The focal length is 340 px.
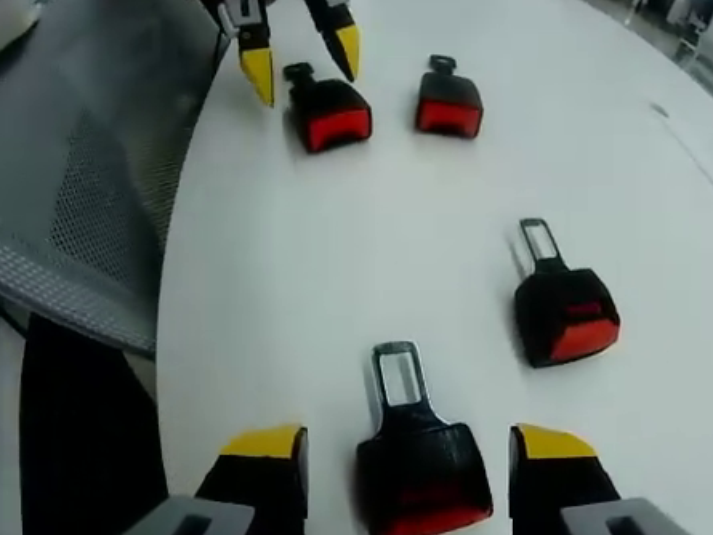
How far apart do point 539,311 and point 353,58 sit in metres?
0.240

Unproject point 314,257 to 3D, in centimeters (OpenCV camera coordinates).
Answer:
(-2.4, -0.6, 19.8)

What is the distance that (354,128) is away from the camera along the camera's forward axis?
0.238m

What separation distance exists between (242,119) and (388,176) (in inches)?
6.04

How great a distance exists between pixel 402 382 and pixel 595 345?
0.352 feet

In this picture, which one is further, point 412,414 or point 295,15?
point 295,15

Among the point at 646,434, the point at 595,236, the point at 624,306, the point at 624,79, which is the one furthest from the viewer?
the point at 624,79

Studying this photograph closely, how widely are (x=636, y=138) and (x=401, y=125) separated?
33.0cm

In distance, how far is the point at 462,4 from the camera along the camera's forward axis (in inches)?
19.53

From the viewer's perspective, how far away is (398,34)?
1.280 ft

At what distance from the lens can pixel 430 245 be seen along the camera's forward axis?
0.203m

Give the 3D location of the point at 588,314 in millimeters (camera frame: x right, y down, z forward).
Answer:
(118, 23, 143)

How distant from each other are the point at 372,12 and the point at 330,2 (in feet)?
1.039

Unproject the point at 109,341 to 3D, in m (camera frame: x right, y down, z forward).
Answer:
(-0.138, 0.038, 0.149)

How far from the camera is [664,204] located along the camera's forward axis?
0.244 m

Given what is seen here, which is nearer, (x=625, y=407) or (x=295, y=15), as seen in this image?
(x=625, y=407)

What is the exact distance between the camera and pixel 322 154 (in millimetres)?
249

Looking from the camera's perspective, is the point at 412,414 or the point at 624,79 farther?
the point at 624,79

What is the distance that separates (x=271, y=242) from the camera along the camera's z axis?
20.4 centimetres

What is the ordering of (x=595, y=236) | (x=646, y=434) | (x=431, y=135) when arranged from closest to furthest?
1. (x=646, y=434)
2. (x=595, y=236)
3. (x=431, y=135)

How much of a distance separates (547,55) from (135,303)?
1.928ft

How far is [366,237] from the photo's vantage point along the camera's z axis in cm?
20.6

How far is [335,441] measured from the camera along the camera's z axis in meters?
0.143
